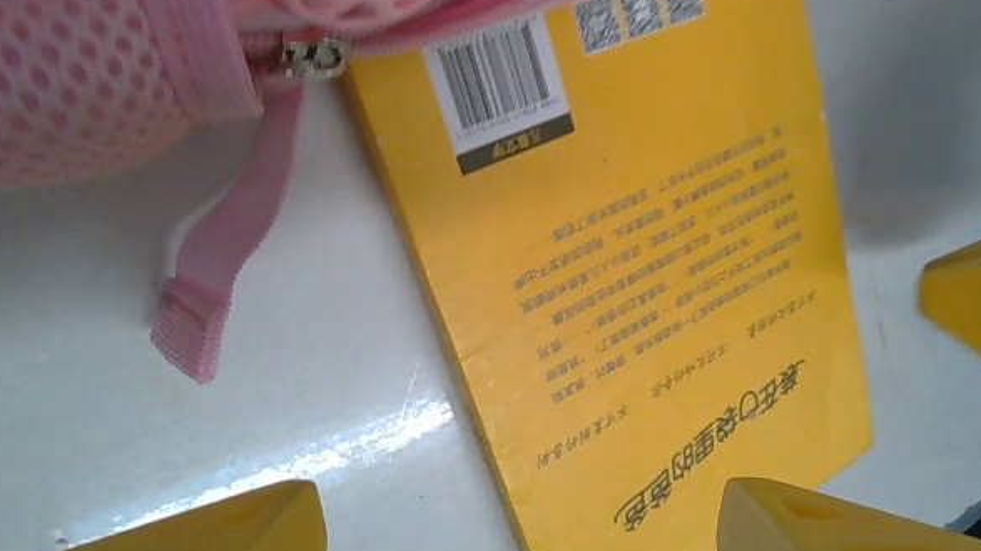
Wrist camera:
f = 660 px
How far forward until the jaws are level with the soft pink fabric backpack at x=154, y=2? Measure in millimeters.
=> The forward distance from the fingertips along the gripper's axis to the soft pink fabric backpack is 20mm.
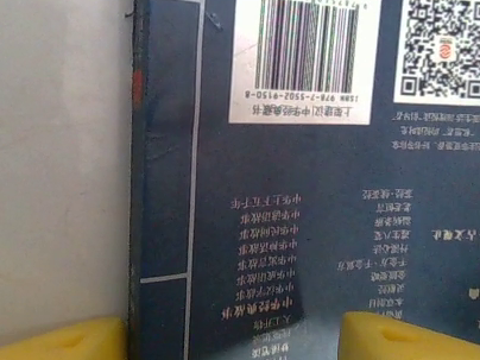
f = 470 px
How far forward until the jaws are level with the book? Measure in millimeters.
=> The forward distance from the fingertips along the gripper's axis to the book is 21mm.
